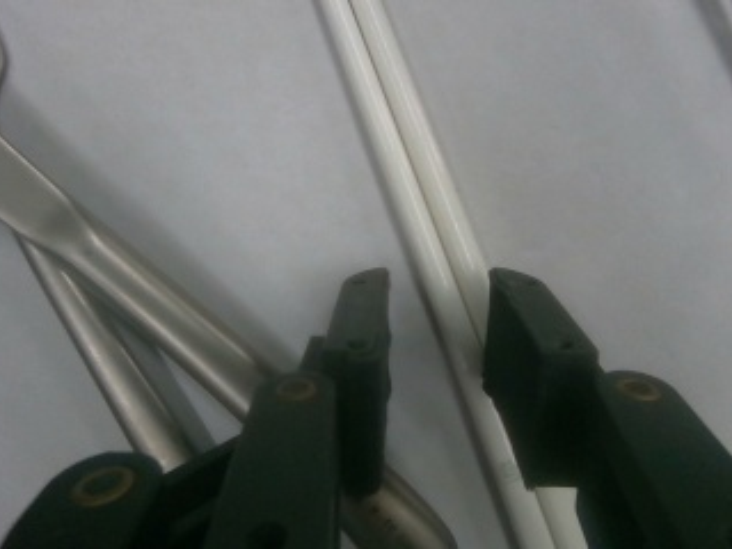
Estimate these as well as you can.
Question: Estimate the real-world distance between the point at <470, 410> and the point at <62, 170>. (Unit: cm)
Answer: 10.4 centimeters

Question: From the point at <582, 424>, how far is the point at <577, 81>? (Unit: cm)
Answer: 8.8 centimeters

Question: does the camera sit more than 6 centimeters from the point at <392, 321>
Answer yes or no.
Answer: yes

